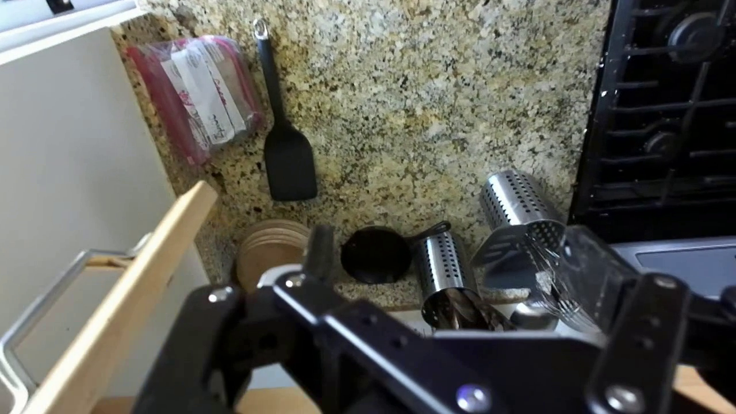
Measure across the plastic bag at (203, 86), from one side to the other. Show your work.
True size ~ 16.0 cm
Edges: (157, 109), (247, 66)
Size in the image = sqrt((247 - 157)**2 + (109 - 66)**2) = 100 px
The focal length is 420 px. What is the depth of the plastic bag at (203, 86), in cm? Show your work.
Distance = focal length * true size / size in the image = 420 * 16.0 / 100 = 67.2 cm
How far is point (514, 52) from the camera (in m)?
0.73
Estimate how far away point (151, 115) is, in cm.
67.4
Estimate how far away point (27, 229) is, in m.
0.45
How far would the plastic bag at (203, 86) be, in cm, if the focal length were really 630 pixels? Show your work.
Distance = focal length * true size / size in the image = 630 * 16.0 / 100 = 100.8 cm
